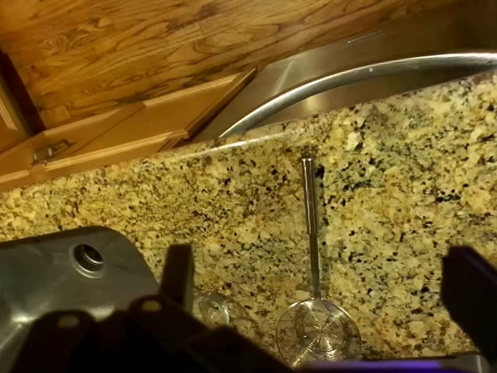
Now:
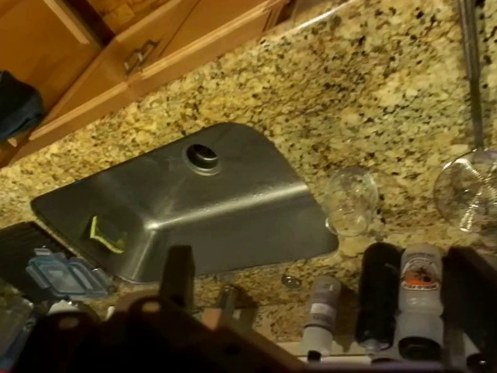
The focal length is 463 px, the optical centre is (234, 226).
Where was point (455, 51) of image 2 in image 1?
[301, 208]
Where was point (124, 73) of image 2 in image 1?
[31, 162]
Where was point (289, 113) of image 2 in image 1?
[160, 230]
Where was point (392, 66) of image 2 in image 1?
[250, 208]
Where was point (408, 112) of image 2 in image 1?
[261, 252]
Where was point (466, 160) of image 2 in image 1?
[308, 306]
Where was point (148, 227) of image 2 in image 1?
[15, 319]
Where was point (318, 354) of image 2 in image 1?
out of view
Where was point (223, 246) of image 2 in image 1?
hidden
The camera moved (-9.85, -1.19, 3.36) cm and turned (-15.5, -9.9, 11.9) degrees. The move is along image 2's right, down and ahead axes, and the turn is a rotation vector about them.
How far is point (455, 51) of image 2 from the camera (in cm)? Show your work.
Same point in image 1: (301, 208)
Lens distortion: small
With the camera's turn undone = (301, 208) rotated by (15.5, 9.9, -11.9) degrees = (372, 51)
Disparity in x = 372 − 455 = -83 px
Pixels from centre = 372 − 234 = 138 px
Depth = (focal length × move right − pixels from centre × move ahead) ÷ disparity = (463 × (-9.85) − 138 × 3.36) ÷ (-83) = (-4560.55 − 463.68) ÷ (-83) = -5024.23 ÷ (-83) = 60.5 cm
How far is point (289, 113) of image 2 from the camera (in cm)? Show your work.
Same point in image 1: (160, 230)
Lens distortion: small
With the camera's turn undone = (160, 230) rotated by (15.5, 9.9, -11.9) degrees = (229, 111)
Disparity in x = 229 − 289 = -60 px
Pixels from centre = 229 − 234 = -5 px
Depth = (focal length × move right − pixels from centre × move ahead) ÷ disparity = (463 × (-9.85) − (-5) × 3.36) ÷ (-60) = (-4560.55 − (-16.8)) ÷ (-60) = -4543.75 ÷ (-60) = 75.7 cm
